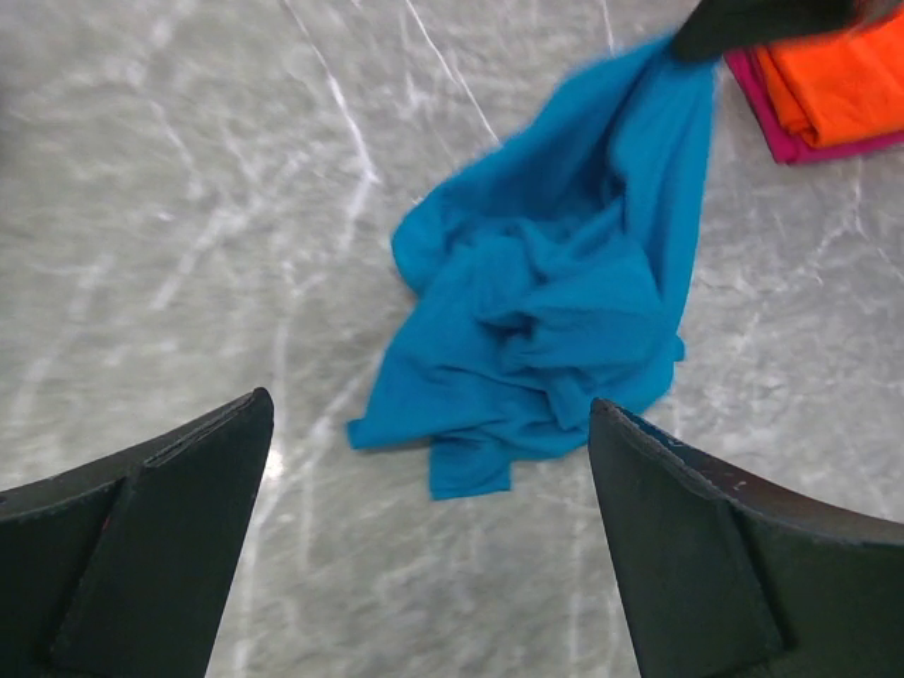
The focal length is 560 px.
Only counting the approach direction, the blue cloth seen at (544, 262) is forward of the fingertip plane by 16.9 centimetres.
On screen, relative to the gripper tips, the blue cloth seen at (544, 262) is higher.
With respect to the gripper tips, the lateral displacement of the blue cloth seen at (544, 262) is 6.1 centimetres right.
